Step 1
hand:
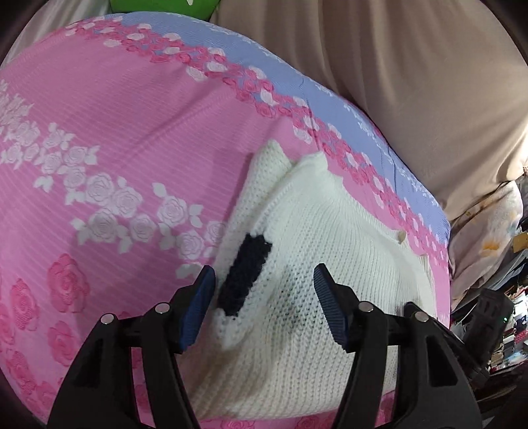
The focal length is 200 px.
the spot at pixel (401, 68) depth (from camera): 324 millimetres.
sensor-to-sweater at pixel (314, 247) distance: 158 millimetres.
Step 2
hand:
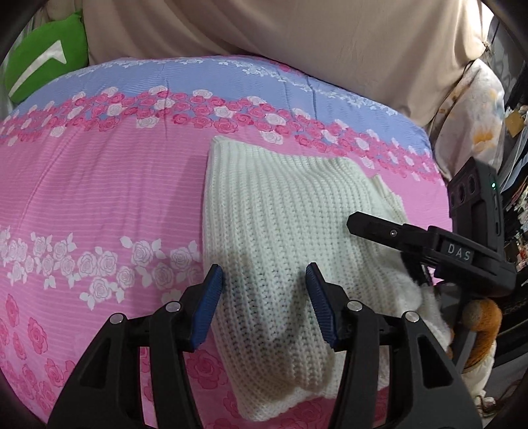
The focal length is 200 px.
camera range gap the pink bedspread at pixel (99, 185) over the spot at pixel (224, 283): 46 millimetres.
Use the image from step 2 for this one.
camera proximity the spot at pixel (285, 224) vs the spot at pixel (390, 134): The spot at pixel (285, 224).
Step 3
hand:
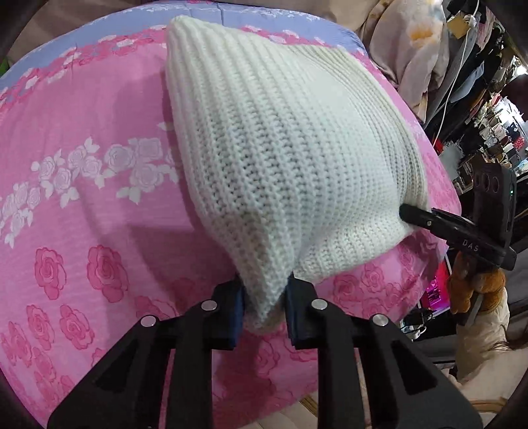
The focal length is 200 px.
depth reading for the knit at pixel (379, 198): 131 millimetres.
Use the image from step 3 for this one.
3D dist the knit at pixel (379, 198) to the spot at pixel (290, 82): 102 millimetres.
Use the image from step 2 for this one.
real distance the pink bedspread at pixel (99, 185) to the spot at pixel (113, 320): 177 millimetres.
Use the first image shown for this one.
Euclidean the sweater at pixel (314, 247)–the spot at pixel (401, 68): 534 millimetres.
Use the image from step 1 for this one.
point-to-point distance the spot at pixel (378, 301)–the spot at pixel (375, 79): 532 millimetres.
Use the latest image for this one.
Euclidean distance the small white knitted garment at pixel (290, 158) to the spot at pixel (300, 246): 46 millimetres.
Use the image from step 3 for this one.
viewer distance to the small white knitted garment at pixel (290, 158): 97 millimetres.
